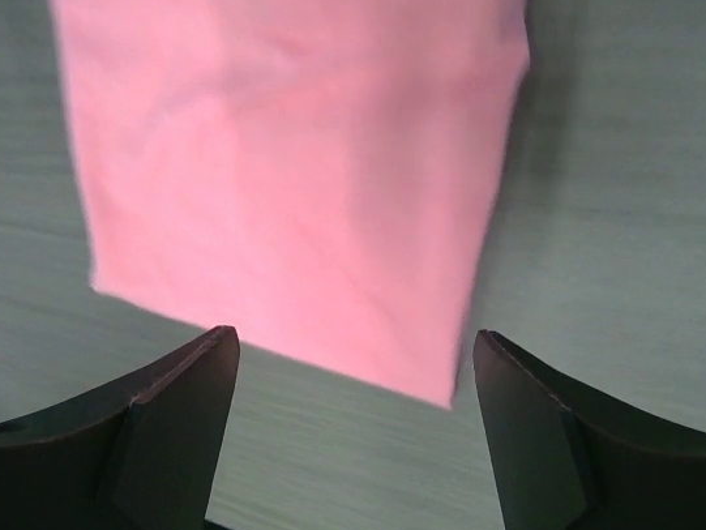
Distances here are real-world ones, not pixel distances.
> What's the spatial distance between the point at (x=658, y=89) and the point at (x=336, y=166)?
around 11.8 cm
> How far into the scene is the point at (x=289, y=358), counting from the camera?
around 28.1 cm
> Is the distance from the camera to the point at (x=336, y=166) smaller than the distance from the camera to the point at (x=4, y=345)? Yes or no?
yes
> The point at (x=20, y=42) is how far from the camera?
around 26.5 cm
